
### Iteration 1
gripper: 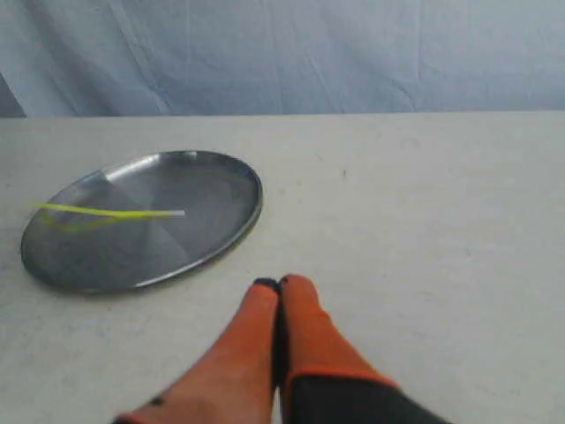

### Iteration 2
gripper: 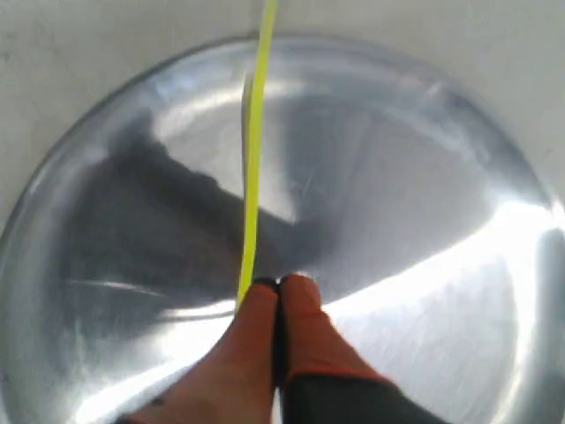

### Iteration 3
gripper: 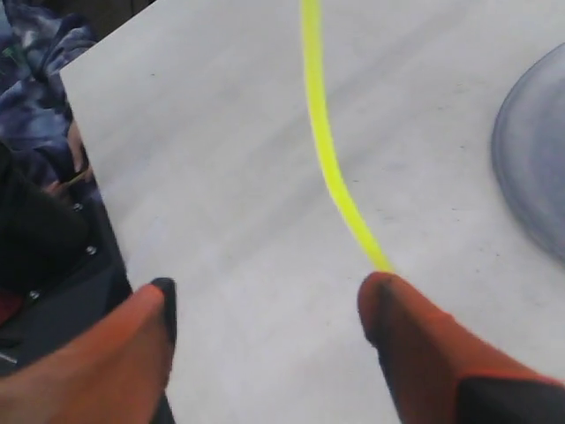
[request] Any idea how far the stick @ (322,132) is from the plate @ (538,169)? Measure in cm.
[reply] 19.8 cm
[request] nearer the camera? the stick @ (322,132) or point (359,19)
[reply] the stick @ (322,132)
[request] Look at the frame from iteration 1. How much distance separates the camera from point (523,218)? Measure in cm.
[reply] 41.5 cm
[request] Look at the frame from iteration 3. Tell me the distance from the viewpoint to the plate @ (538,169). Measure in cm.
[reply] 33.0 cm
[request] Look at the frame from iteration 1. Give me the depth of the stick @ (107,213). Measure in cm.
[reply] 51.1 cm
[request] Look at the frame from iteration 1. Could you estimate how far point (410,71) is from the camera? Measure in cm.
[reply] 73.5 cm
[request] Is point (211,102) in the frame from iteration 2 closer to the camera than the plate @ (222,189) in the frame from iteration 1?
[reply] yes
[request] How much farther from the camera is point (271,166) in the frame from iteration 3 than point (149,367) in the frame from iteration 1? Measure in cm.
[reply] 12.5 cm
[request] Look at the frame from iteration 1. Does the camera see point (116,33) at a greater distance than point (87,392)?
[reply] yes
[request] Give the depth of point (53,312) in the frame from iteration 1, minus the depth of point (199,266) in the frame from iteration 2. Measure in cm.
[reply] 20.2 cm
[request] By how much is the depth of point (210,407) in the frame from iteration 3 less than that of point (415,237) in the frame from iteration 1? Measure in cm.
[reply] 7.9 cm
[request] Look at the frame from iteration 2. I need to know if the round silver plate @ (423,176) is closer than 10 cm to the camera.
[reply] no
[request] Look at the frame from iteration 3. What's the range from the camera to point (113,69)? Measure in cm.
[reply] 72.6 cm
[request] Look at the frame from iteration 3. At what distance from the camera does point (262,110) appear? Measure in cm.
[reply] 51.1 cm
